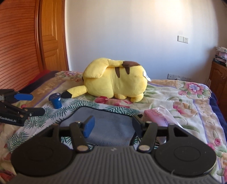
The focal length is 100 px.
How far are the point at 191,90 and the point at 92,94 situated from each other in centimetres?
71.3

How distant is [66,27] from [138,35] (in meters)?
1.283

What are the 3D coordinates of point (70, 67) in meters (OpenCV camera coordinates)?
(-0.844, -0.495, 1.868)

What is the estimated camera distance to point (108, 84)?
1.917 feet

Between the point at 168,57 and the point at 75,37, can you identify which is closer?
the point at 168,57

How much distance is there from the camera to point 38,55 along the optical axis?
2.362 ft

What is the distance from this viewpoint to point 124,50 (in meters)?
1.466

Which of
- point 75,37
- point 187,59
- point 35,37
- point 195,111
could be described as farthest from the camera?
point 75,37

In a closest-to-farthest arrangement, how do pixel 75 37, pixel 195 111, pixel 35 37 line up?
pixel 195 111 → pixel 35 37 → pixel 75 37

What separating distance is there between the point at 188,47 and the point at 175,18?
1.478ft

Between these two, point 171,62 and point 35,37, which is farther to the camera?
point 171,62

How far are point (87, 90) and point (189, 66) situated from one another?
147.8cm

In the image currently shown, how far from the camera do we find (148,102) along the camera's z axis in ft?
1.881

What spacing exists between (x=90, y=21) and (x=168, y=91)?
5.019 feet

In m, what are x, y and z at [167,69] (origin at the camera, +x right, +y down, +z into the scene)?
(0.793, -0.343, 1.396)

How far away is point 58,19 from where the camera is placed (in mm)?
1267

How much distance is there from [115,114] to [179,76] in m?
1.393

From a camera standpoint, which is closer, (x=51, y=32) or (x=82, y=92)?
(x=82, y=92)

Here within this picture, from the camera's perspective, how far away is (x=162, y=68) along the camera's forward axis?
4.644 ft

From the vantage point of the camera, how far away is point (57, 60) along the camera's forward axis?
1547 mm

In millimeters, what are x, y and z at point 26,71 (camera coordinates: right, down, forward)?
(-732, -181, 636)

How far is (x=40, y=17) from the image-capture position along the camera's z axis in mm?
575

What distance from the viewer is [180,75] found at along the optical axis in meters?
1.357
